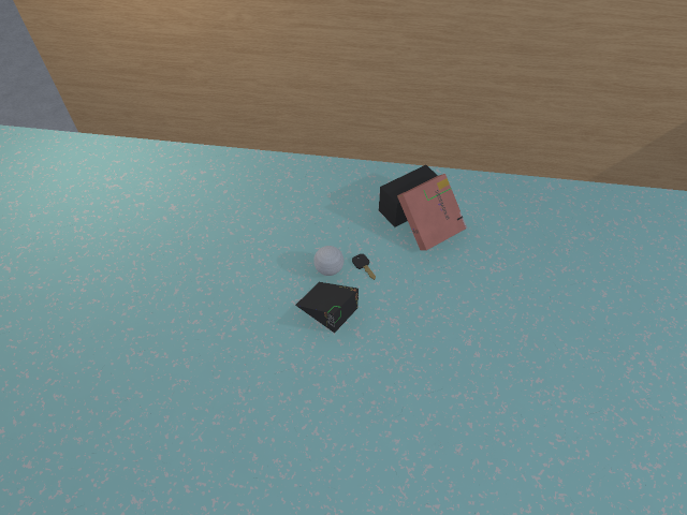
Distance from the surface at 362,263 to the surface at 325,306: 109 mm
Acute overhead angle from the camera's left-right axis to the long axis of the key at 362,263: 60°
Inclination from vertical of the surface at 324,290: 55°
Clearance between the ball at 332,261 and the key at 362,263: 19 mm
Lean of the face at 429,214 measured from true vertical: 47°
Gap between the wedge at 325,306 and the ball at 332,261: 11 mm
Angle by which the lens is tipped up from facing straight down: 38°
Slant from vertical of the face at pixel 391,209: 1°
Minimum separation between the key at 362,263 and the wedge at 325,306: 51 mm
